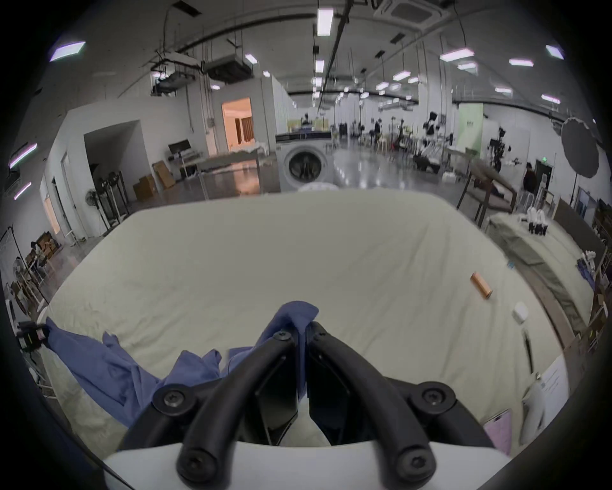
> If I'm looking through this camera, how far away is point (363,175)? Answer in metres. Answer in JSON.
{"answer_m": 3.29}
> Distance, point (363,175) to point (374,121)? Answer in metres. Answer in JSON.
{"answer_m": 5.01}
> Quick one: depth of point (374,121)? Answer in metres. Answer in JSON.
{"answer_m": 6.08}
